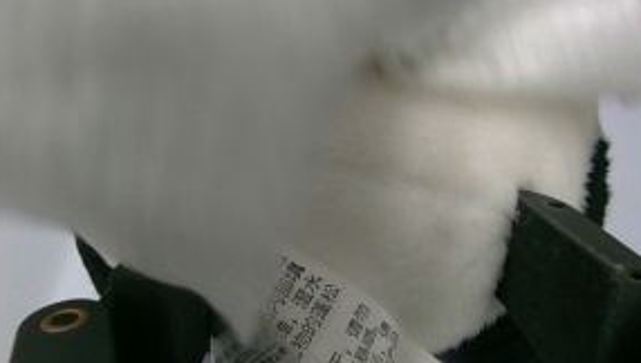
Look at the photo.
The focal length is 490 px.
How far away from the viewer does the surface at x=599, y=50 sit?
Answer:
about 8.8 cm
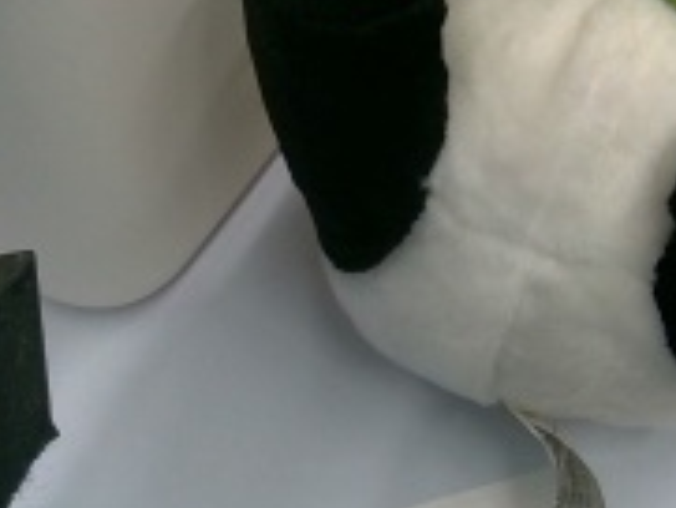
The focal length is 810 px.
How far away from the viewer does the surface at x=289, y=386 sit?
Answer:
about 25.8 cm
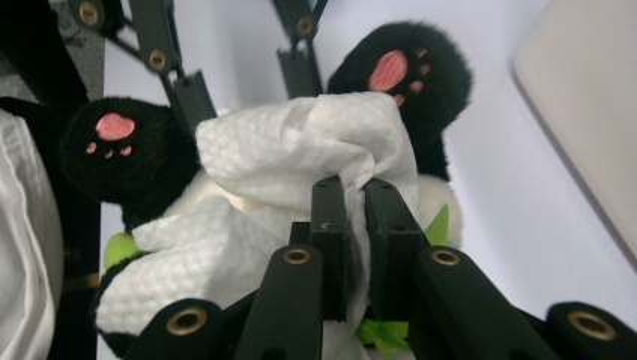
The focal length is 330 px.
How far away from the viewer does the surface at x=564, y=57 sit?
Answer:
about 22.7 cm
